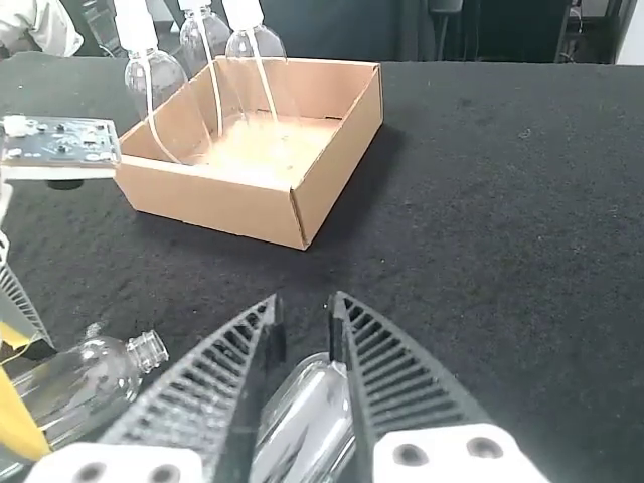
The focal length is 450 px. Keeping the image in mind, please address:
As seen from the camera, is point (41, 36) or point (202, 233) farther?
point (41, 36)

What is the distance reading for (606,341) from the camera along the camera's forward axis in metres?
0.210

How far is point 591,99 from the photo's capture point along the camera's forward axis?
13.04 inches

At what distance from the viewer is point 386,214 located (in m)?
0.286

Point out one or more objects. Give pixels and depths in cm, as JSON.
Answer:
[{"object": "gripped bottle", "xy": [302, 424], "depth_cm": 19.0}]

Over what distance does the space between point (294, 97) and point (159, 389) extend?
0.311m

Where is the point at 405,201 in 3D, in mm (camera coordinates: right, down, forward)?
(48, -26, 291)

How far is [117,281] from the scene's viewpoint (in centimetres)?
28.4

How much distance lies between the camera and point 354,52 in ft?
2.193

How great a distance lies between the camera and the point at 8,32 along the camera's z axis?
1.386m

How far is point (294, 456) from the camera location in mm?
185

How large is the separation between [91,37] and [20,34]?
38.5 centimetres

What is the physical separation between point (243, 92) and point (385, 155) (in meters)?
0.114

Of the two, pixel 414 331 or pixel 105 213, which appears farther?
pixel 105 213

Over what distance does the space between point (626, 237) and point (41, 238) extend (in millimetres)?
374

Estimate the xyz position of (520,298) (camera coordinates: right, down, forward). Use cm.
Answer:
(9.7, 2.9, 23.1)

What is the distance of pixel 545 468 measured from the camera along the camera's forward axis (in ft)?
0.587

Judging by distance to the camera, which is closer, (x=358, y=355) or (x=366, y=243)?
(x=358, y=355)
